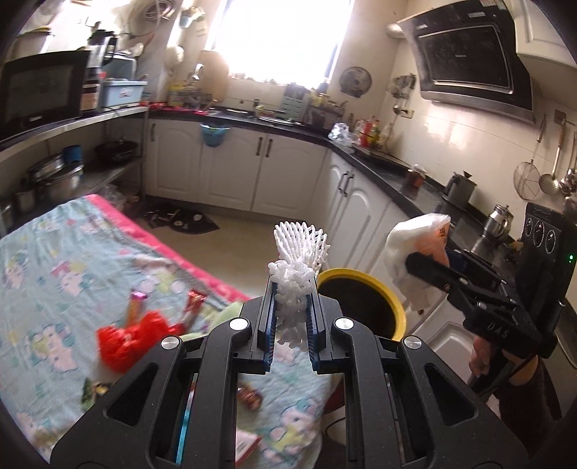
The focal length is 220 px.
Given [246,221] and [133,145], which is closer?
[133,145]

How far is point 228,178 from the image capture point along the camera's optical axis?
57.79 inches

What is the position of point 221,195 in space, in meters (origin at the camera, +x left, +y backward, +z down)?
(0.477, -1.535, -0.247)

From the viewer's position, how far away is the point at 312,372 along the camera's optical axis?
0.29m

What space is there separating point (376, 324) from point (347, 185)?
727mm

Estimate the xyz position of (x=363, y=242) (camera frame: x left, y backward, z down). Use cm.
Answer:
(-30.5, -86.4, 5.3)

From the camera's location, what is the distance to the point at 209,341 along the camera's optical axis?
0.07 metres

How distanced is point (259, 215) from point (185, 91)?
1207 millimetres

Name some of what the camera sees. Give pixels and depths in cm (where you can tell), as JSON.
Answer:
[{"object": "yellow-rimmed bin", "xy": [361, 303], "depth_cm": 61.9}, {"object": "cartoon-print cloth", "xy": [54, 259]}, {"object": "dark mat", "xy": [180, 220], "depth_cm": 143.3}, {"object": "white foam fruit net", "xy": [297, 267]}, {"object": "red mesh puff", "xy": [133, 339]}, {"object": "bag", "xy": [404, 239], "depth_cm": 15.5}]

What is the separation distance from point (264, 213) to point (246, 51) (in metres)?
1.46

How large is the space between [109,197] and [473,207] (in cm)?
189.9

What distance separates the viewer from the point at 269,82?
1618 mm

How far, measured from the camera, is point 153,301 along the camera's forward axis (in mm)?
312

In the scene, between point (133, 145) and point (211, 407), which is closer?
point (211, 407)

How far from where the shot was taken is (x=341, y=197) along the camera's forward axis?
3.780 ft

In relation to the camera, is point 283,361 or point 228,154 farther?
point 228,154

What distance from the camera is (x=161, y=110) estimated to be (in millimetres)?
1130

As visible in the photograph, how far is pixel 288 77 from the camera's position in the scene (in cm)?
162.5
